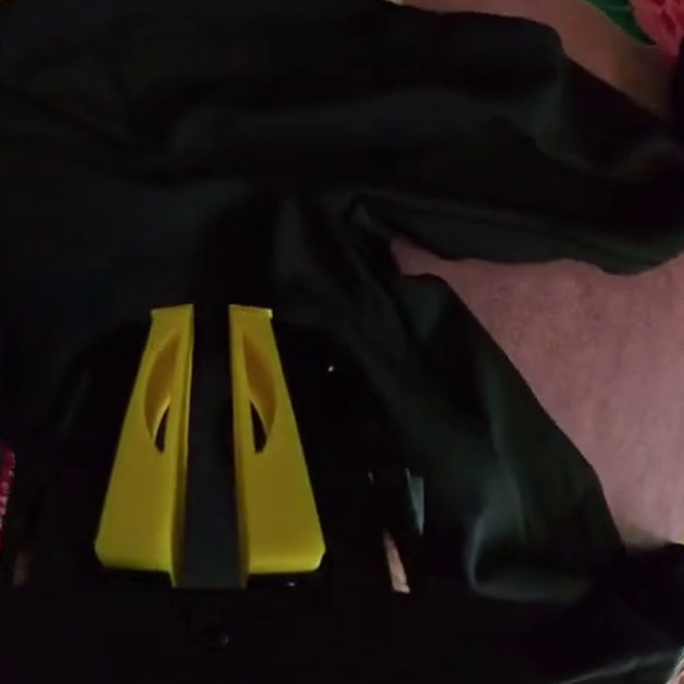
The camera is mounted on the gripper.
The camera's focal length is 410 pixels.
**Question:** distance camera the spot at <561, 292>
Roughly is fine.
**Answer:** 34 cm

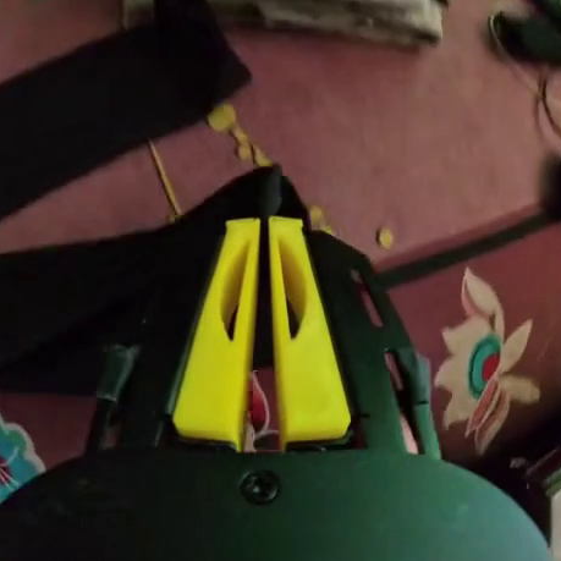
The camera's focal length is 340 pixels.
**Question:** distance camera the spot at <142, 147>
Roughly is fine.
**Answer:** 42 cm

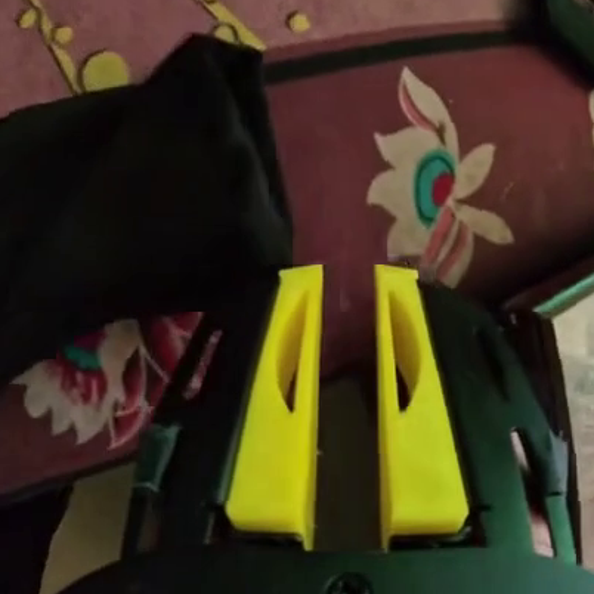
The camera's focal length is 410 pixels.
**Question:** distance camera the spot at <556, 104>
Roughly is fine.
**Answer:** 43 cm

